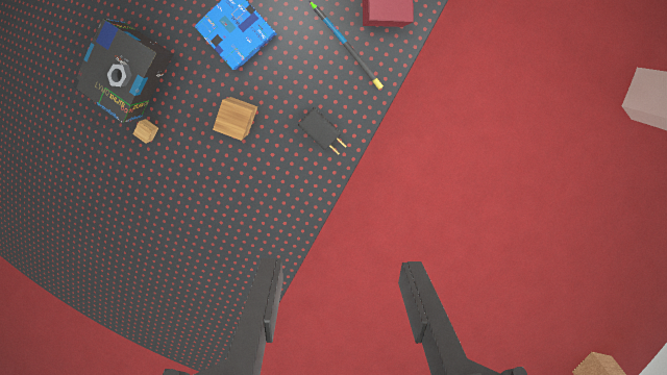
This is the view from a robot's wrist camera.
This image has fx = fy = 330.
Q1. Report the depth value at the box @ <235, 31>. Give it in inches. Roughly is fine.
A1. Close to 13 inches.

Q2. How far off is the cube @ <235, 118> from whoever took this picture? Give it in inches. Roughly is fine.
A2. 14 inches.

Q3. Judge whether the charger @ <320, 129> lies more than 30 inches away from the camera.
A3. No.

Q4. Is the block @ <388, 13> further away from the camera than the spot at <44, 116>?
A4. No.

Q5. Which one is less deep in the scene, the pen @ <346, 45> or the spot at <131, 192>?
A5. That's the pen @ <346, 45>.

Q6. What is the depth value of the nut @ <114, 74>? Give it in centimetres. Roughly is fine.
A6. About 31 centimetres.

